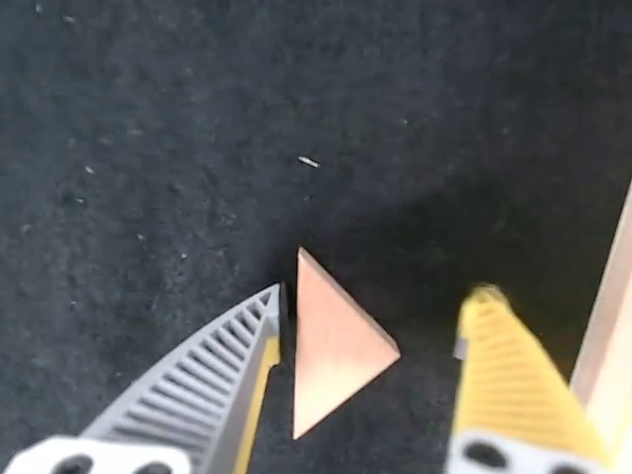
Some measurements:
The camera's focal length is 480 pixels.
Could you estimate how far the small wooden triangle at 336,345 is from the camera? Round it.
Approx. 0.12m.
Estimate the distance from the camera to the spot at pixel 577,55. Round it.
Approx. 0.10m.
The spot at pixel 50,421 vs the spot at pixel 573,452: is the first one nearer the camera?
No.
